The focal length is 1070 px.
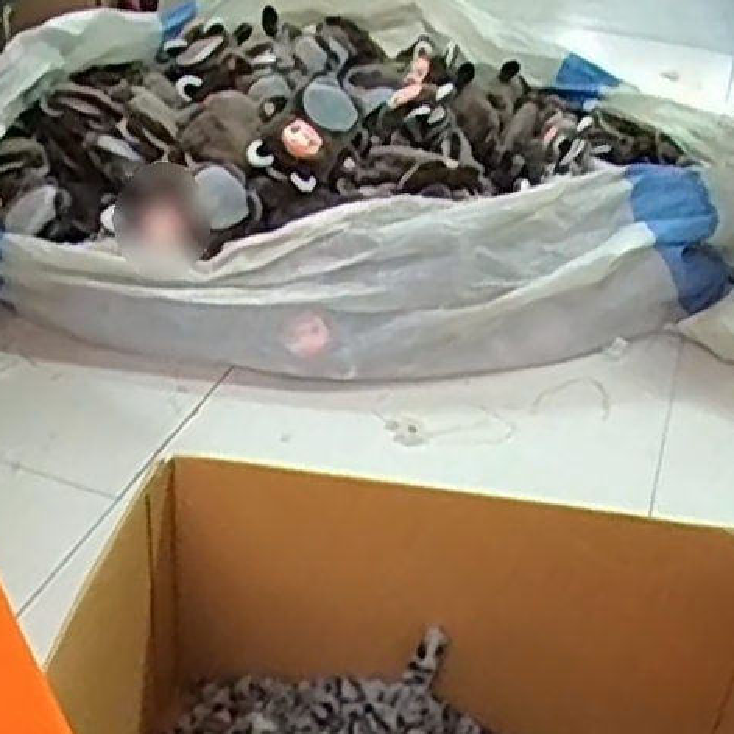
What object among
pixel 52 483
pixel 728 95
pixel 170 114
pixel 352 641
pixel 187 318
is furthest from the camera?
pixel 728 95

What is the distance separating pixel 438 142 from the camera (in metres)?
1.595

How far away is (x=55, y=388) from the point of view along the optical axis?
4.507 ft

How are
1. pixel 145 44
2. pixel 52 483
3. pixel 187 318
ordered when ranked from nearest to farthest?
pixel 52 483 < pixel 187 318 < pixel 145 44

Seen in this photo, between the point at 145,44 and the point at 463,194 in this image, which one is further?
the point at 145,44

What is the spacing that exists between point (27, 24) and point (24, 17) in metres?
0.019

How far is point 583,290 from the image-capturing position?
1.460 m

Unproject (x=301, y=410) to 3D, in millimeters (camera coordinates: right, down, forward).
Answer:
(-83, 55, 1371)

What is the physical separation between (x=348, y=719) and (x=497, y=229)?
0.682m

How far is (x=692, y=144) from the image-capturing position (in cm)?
172.0

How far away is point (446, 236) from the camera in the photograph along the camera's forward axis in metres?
1.361

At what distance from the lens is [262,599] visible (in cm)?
97.0

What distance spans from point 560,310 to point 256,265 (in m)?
0.424

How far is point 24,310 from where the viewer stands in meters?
1.460

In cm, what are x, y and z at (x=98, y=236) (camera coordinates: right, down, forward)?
(-36.0, -17.6, 144.1)

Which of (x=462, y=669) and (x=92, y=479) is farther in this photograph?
(x=92, y=479)

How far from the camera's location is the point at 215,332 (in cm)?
140.7

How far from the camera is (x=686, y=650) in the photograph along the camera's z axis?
0.933 m

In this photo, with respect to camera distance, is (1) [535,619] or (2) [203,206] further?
(2) [203,206]

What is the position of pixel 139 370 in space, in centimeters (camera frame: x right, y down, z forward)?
(-31.4, 0.4, 148.9)

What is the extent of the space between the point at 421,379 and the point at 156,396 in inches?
14.00

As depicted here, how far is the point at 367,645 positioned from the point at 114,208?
2.374 ft

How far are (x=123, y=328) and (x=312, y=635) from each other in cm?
59.7
